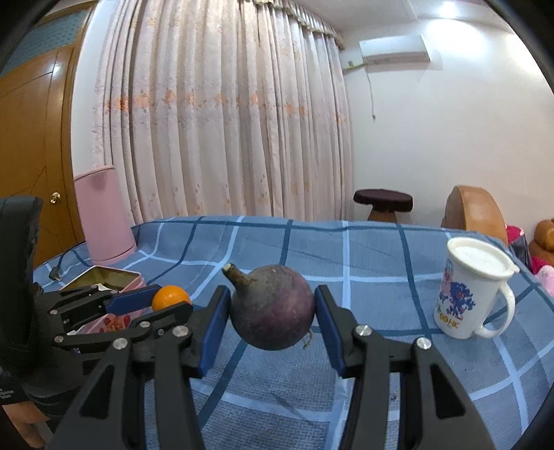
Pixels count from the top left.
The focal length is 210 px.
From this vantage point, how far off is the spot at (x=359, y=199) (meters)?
About 1.89 meters
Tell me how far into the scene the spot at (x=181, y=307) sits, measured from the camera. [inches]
About 6 inches
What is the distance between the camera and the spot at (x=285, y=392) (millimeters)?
About 146 millimeters
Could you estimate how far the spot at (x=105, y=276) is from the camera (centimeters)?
About 30 centimeters
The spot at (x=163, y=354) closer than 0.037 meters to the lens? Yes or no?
No
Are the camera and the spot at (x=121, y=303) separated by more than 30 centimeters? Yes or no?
No
